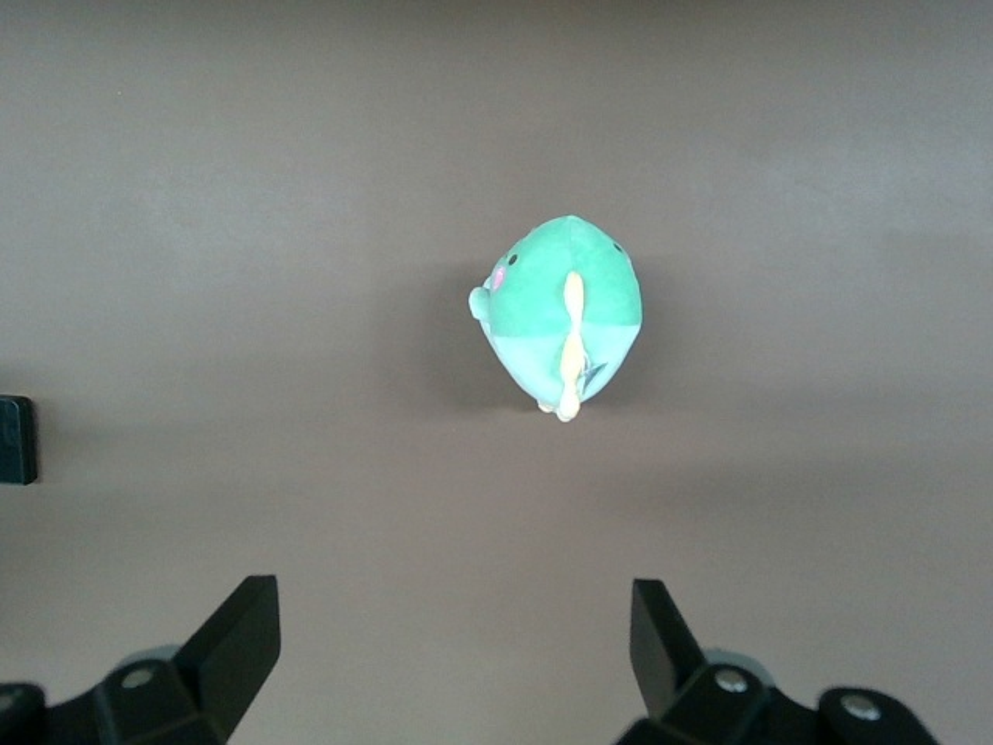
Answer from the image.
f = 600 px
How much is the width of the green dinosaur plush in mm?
Close to 111 mm.
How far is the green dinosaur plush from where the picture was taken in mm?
That's 372 mm.
